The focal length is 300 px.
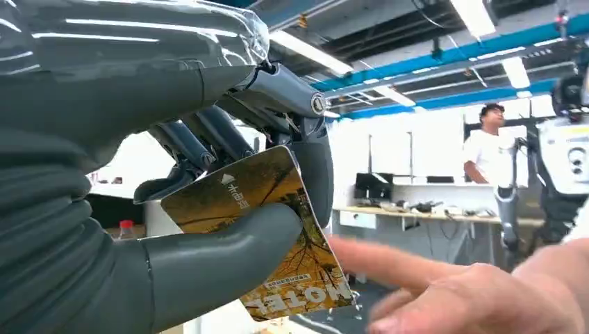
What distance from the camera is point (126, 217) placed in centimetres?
99.9

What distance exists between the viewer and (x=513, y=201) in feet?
5.764

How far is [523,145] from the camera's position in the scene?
71.20 inches
